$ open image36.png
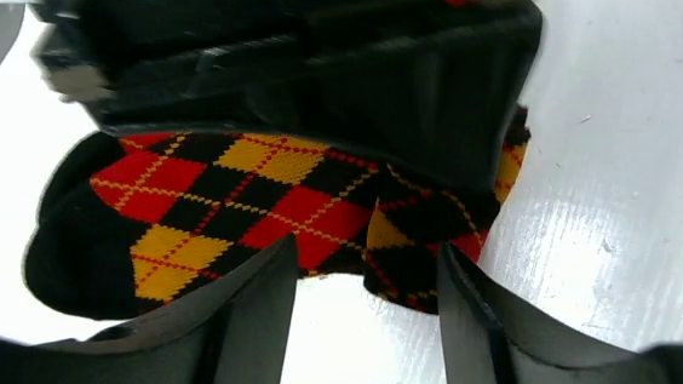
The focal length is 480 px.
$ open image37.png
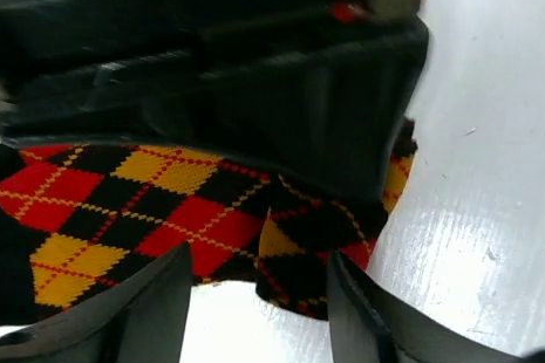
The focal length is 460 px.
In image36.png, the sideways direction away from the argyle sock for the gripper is right.
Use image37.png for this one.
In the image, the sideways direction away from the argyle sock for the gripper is right.
